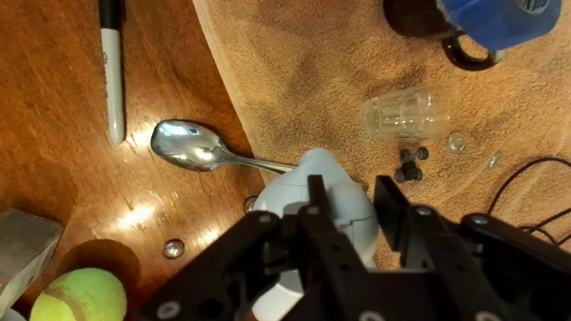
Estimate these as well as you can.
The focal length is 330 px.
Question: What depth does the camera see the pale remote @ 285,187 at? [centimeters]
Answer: 17.9 centimeters

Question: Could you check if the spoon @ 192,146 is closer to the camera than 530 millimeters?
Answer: yes

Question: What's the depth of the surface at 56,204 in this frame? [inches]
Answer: 10.5 inches

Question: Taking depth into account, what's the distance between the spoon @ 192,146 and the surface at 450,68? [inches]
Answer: 10.1 inches

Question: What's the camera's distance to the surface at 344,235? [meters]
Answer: 0.103 meters

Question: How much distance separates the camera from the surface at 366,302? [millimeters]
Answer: 73 millimeters

